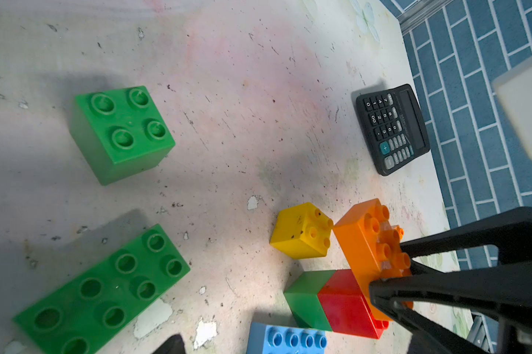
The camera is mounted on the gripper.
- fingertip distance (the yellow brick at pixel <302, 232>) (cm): 9.5
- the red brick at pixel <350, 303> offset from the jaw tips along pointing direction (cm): 5.5
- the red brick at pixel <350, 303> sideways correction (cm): 3.5 to the right
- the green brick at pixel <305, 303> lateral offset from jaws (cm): 0.7 to the right
